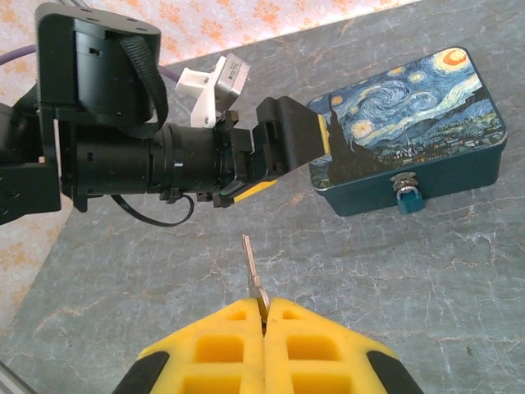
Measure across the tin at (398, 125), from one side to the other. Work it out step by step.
Physical size ≈ 14.4 cm
Opposite edges: (379, 74), (425, 198)
Size in the image = √((425 - 379)² + (198 - 74)²) = 132 px
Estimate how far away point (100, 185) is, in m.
0.23
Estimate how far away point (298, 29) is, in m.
0.60
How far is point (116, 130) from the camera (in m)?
0.23
